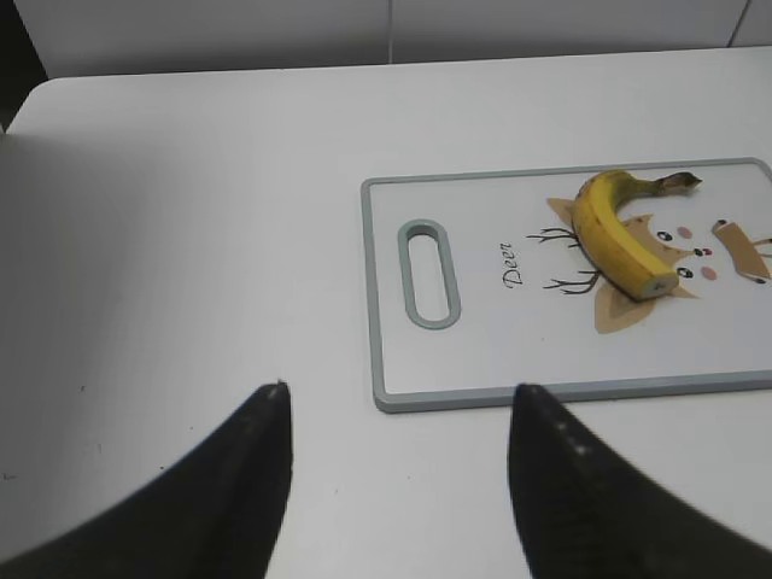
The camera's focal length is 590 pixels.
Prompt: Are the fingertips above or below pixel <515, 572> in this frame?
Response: Above.

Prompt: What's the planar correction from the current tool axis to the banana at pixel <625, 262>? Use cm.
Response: Right: 16.7 cm, down: 7.2 cm.

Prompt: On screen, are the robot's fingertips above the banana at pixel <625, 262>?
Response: No.

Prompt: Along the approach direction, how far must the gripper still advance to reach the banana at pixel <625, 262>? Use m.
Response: Approximately 0.306 m.

